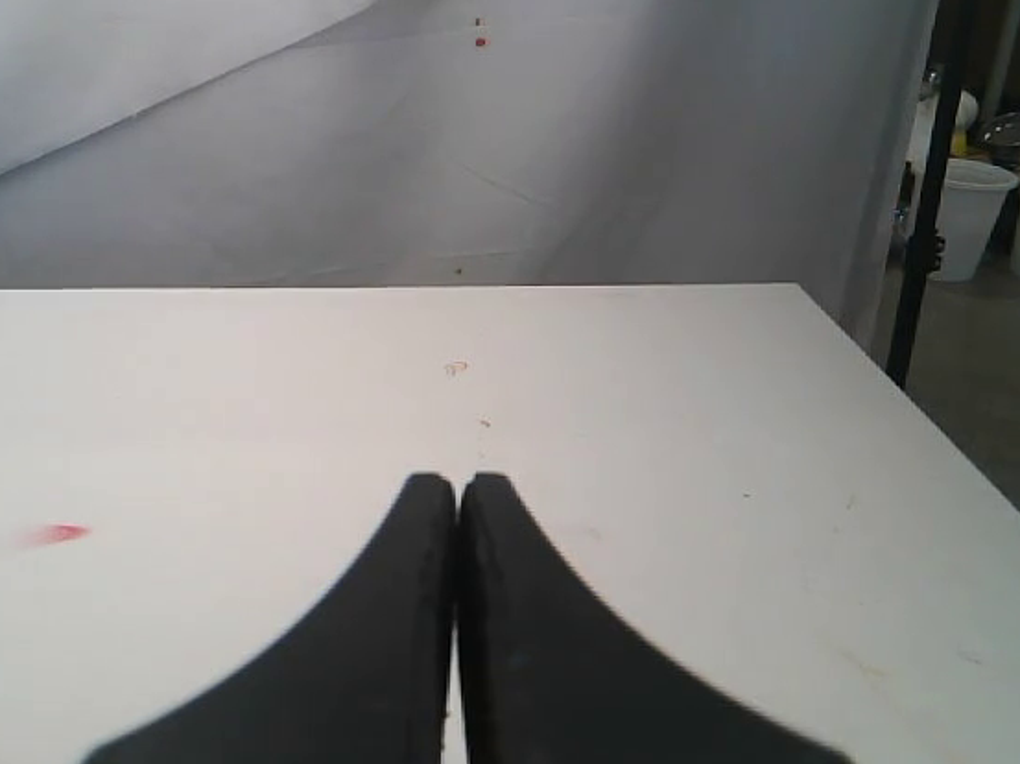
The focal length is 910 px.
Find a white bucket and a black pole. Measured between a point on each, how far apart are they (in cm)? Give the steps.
White bucket: at (976, 189), depth ~ 257.1 cm
Black pole: at (923, 244), depth ~ 95.9 cm
Offset in the image plane ~ 103.7 cm
Depth offset = 257.1 - 95.9 = 161.2 cm
Distance = sqrt(offset in the image plane**2 + depth offset**2) = sqrt(103.7**2 + 161.2**2) = 191.7 cm
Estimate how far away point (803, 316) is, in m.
0.673
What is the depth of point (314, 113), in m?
0.926
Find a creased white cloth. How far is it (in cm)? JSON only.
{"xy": [10, 41], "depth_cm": 86.4}
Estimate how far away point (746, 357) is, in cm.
61.2
